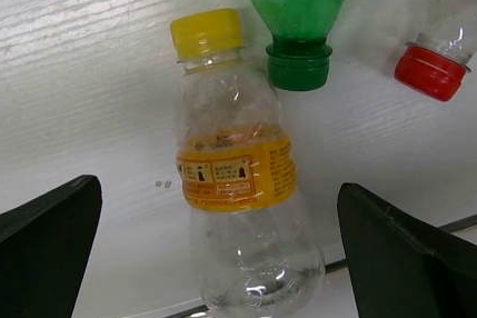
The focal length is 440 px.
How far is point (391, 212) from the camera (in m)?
0.110
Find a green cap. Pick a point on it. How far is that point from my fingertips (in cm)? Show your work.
Where the fingertips would meet: pixel (216, 189), depth ≈ 14.9 cm
Green cap: pixel (297, 61), depth ≈ 20.5 cm
Ahead = object depth − fingertip depth = 20.5 − 14.9 = 5.6 cm
Right of the fingertips ≈ 3.6 cm
Down from the fingertips ≈ -5.4 cm
Distance = √(ahead² + right² + down²) = √(5.6² + 3.6² + (-5.4)²) = 8.6 cm
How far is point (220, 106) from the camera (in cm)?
20.7
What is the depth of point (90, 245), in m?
0.142
